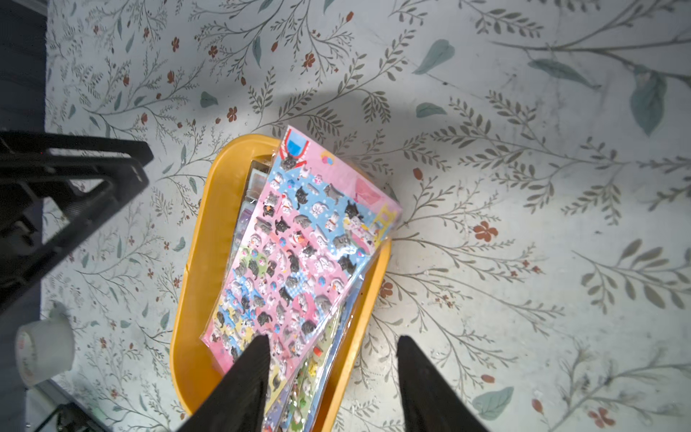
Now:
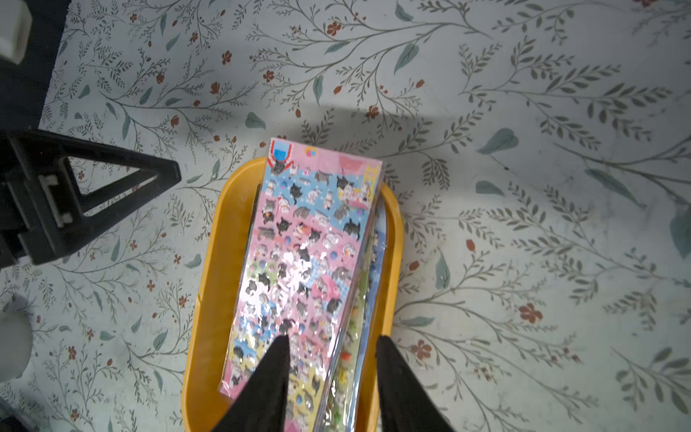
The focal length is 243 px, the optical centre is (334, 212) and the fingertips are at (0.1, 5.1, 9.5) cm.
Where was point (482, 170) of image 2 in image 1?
[421, 92]
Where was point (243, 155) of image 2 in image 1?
[203, 135]
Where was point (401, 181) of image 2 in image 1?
[344, 124]
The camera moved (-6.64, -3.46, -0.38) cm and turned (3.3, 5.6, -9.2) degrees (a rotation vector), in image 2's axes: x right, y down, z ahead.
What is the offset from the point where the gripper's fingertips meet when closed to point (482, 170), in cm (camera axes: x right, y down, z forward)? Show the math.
Match in image 1: (421, 92)
Lens distortion: small
With the camera's turn undone = (421, 92) rotated by (-3.3, -5.6, 9.2) degrees = (409, 125)
Disparity in x = 409 − 482 = -73 px
Pixels from centre = 409 − 334 = 75 px
Depth = (focal length × move right − pixels from centre × move ahead) / disparity = (243 × (-6.64) − 75 × (-0.38)) / (-73) = (-1613.52 − (-28.5)) / (-73) = -1585.02 / (-73) = 21.7 cm
Right of the camera ≈ 13.3 cm
Down from the camera ≈ -3.4 cm
Offset = (right, down, depth) − fingertips = (13.3, -3.4, 21.7) − (0.1, 5.1, 9.5) = (13.2, -8.5, 12.2) cm
Is that point where the fingertips would close? no
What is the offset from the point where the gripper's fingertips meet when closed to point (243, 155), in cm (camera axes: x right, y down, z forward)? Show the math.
Match in image 1: (203, 135)
Lens distortion: small
With the camera's turn undone = (203, 135) rotated by (-3.3, -5.6, 9.2) degrees = (187, 124)
Disparity in x = 187 − 243 = -56 px
Pixels from centre = 187 − 334 = -147 px
Depth = (focal length × move right − pixels from centre × move ahead) / disparity = (243 × (-6.64) − (-147) × (-0.38)) / (-56) = (-1613.52 − 55.86) / (-56) = -1669.38 / (-56) = 29.8 cm
Right of the camera ≈ -11.2 cm
Down from the camera ≈ -6.5 cm
Offset = (right, down, depth) − fingertips = (-11.2, -6.5, 29.8) − (0.1, 5.1, 9.5) = (-11.3, -11.6, 20.3) cm
Is that point where the fingertips would close? no
